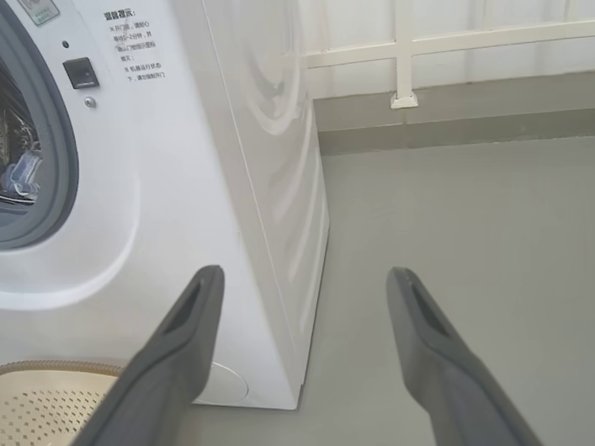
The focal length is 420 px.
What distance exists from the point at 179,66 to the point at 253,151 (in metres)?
0.127

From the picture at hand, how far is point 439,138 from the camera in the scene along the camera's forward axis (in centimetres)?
110.8

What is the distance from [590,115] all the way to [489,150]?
9.48 inches

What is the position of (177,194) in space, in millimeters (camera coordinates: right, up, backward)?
(-102, 24, -350)

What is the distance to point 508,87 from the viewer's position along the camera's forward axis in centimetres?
119.5

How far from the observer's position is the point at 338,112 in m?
1.230

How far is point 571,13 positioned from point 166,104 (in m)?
1.152

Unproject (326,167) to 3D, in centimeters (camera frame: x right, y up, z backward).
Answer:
(7.6, 15.1, -113.7)

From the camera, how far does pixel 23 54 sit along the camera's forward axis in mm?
315

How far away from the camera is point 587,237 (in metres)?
0.744

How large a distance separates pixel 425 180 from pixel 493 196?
16.1 cm

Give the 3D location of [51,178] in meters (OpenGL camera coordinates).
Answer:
(-0.228, 0.041, -0.380)

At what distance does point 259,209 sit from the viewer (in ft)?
1.366

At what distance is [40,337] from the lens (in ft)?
1.695

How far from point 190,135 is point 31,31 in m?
0.139

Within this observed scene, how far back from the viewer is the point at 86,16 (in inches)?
10.89

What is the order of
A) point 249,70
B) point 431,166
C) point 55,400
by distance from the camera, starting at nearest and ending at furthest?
point 249,70 < point 55,400 < point 431,166

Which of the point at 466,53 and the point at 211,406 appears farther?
the point at 466,53

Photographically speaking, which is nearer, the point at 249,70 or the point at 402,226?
the point at 249,70

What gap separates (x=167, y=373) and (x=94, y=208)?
0.371 meters

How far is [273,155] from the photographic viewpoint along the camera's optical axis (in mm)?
472

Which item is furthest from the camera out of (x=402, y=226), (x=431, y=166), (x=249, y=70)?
(x=431, y=166)

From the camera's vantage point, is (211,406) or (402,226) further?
(402,226)
